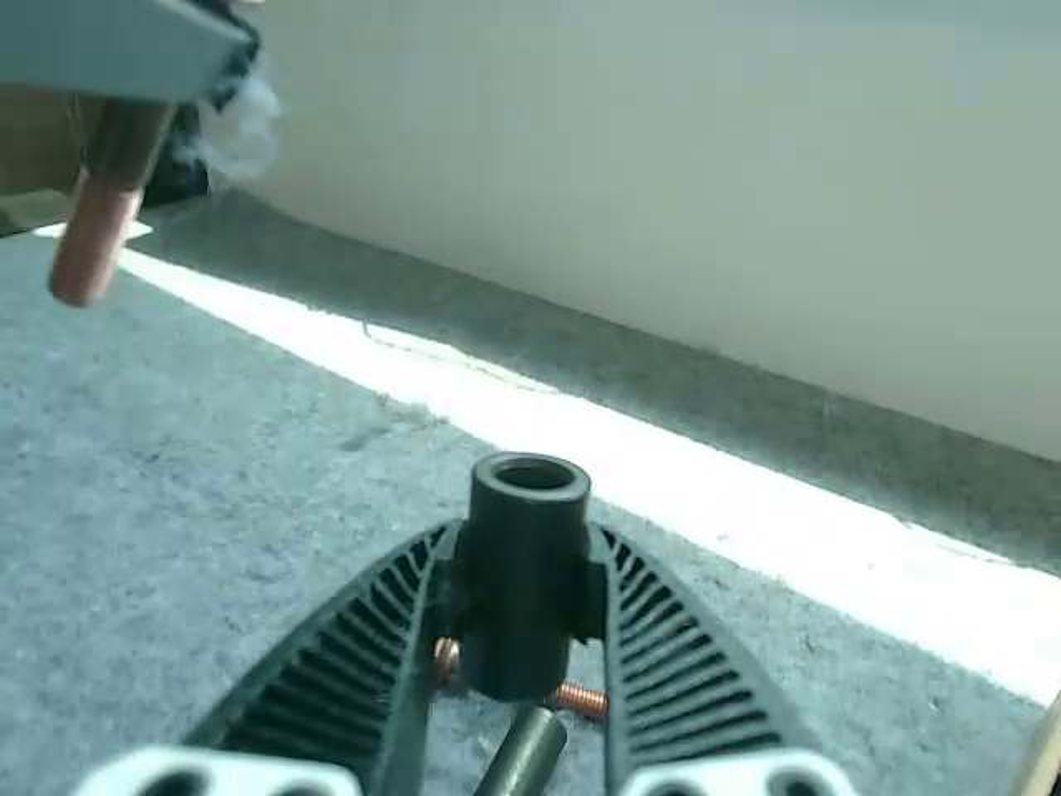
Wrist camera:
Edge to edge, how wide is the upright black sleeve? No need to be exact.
Around 20 millimeters
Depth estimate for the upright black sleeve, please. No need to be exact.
Around 108 millimeters
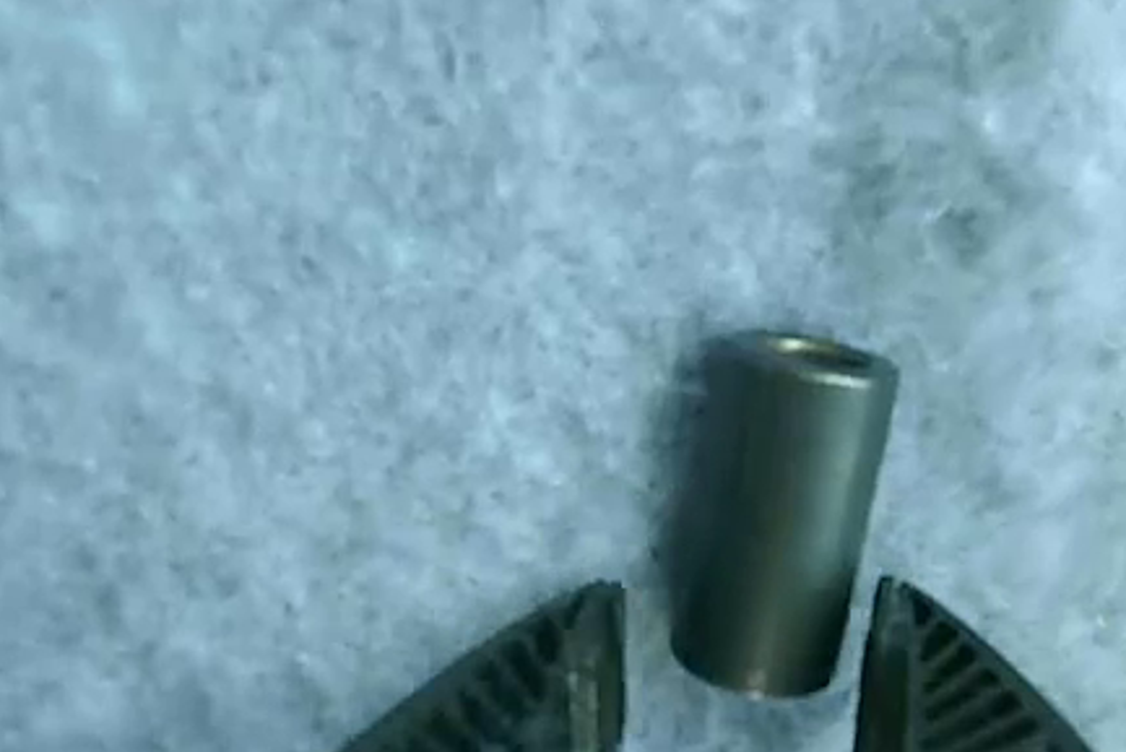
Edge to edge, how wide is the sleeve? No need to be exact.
Around 21 millimeters
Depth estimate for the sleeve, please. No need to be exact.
Around 114 millimeters
